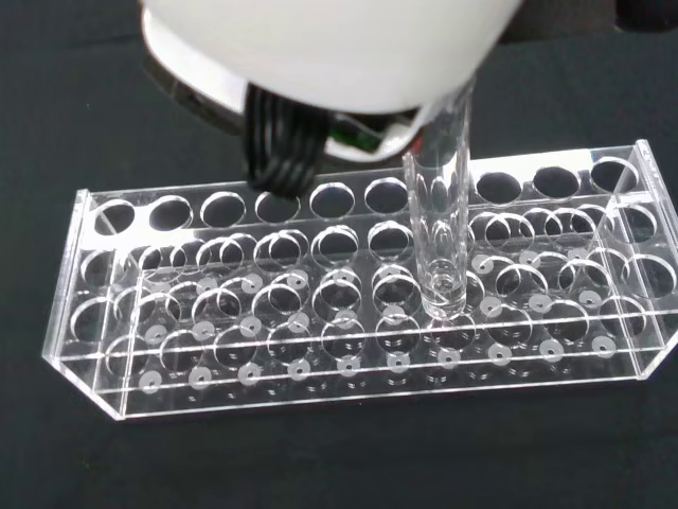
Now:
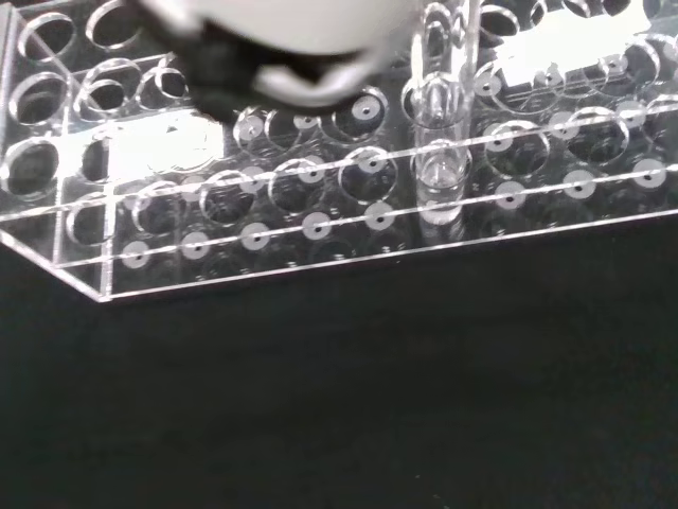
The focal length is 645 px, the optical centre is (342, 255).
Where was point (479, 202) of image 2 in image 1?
[426, 361]
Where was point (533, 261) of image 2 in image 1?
[464, 412]
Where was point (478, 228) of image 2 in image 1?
[424, 382]
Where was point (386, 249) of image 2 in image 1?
[351, 393]
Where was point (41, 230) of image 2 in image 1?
[89, 364]
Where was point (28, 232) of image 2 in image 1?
[78, 366]
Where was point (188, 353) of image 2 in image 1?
[186, 470]
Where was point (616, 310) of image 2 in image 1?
[524, 456]
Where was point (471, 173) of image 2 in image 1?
[421, 338]
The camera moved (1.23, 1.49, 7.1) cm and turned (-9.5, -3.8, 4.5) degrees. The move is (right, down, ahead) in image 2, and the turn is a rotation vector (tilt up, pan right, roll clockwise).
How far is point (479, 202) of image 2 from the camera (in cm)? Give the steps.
Same point in image 1: (426, 361)
Lens distortion: small
With the camera's turn undone = (426, 361) rotated by (9.5, 3.8, -4.5) degrees = (473, 245)
Shift in y = 245 - 202 = 43 px
Pixels from centre = 245 - 255 = -10 px
Depth = (focal length * move down - pixels from centre * move ahead) / shift = (645 * 1.49 - (-10) * 7.1) / 43 = (961.05 - (-71)) / 43 = 1032.05 / 43 = 24.0 cm
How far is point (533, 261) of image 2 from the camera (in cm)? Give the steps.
Same point in image 1: (464, 412)
Lens distortion: small
With the camera's turn undone = (464, 412) rotated by (9.5, 3.8, -4.5) degrees = (513, 292)
Shift in y = 292 - 261 = 31 px
Pixels from centre = 292 - 255 = 37 px
Depth = (focal length * move down - pixels from centre * move ahead) / shift = (645 * 1.49 - 37 * 7.1) / 31 = (961.05 - 262.7) / 31 = 698.35 / 31 = 22.5 cm
